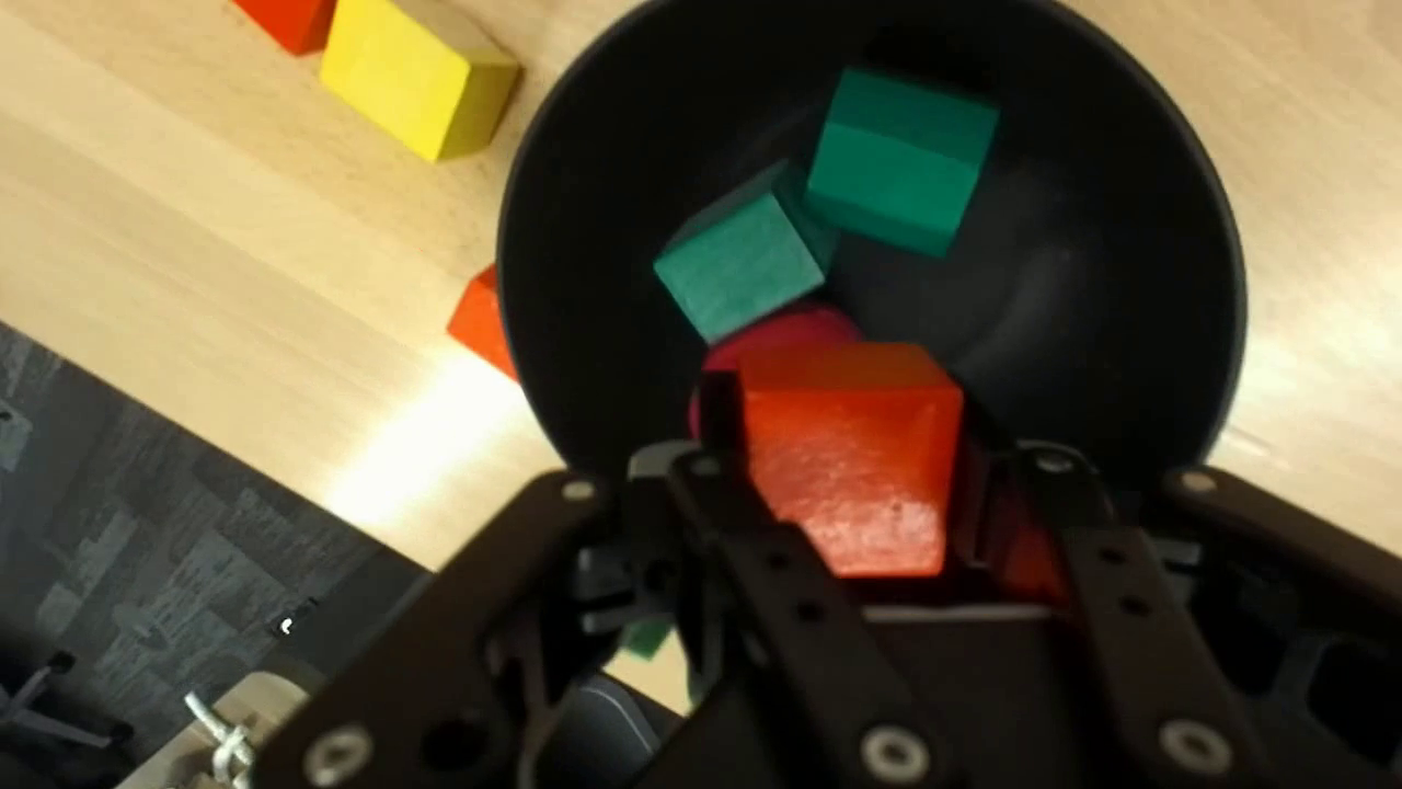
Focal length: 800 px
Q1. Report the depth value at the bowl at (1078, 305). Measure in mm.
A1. 214 millimeters

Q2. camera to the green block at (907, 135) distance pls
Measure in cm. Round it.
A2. 18 centimeters

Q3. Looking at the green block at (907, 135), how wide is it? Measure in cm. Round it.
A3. 4 centimeters

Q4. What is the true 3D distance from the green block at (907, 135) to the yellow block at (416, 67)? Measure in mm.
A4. 130 millimeters

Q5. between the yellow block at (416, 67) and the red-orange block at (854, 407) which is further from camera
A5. The yellow block

